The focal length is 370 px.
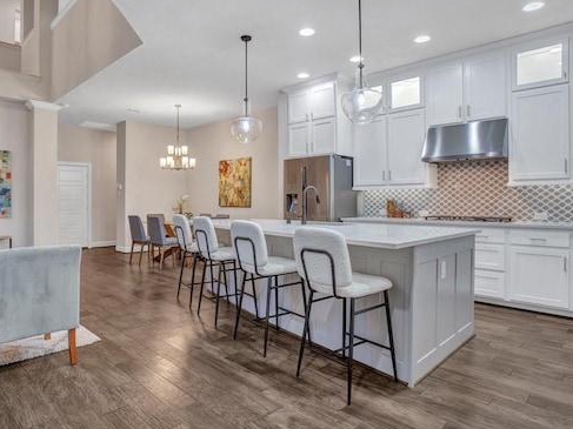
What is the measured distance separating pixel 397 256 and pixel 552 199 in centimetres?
294

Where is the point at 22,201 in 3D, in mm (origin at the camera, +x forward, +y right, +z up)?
(6118, -4594, 226)

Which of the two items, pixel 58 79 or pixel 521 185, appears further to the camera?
pixel 58 79

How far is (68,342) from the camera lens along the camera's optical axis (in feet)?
8.77

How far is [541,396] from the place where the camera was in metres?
2.35

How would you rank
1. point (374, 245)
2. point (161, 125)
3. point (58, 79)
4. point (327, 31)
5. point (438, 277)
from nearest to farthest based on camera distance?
point (374, 245) → point (438, 277) → point (327, 31) → point (58, 79) → point (161, 125)

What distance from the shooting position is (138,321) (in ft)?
11.5

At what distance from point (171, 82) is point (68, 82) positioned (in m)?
1.81

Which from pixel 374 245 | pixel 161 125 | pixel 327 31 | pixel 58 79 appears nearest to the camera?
pixel 374 245

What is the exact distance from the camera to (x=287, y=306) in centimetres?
327

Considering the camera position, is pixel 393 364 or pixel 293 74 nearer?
pixel 393 364

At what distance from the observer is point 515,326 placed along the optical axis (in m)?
3.65

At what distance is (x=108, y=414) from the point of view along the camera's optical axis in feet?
6.48

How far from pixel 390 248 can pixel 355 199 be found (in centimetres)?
358

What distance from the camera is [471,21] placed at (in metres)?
3.74

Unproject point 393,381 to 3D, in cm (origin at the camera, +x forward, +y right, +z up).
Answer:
(245, 67, -106)

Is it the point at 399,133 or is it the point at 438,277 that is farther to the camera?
the point at 399,133

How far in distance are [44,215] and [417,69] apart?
20.6ft

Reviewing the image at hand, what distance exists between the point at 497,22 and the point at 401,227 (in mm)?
2280

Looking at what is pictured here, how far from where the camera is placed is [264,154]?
706 cm

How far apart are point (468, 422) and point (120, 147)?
7989mm

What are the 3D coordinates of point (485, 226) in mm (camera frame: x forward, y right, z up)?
(4237, 2152, -123)

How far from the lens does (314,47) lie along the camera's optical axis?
4.21m
